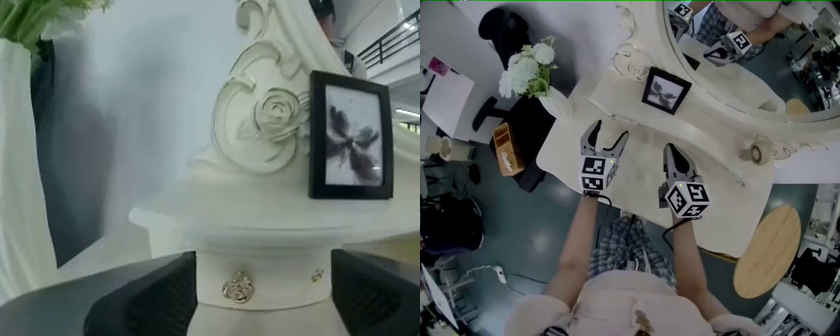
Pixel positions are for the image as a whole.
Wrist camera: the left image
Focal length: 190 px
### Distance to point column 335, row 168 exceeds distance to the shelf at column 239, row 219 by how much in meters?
Roughly 0.038 m.

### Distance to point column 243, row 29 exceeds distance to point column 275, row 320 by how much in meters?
Roughly 0.119 m.

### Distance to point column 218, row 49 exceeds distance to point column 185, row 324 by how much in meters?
Roughly 0.196 m.

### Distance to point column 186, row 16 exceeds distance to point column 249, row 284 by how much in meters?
Roughly 0.139 m.

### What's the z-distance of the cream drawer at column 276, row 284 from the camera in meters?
Roughly 0.141 m.

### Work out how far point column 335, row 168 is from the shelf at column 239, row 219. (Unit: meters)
Roughly 0.133 m.

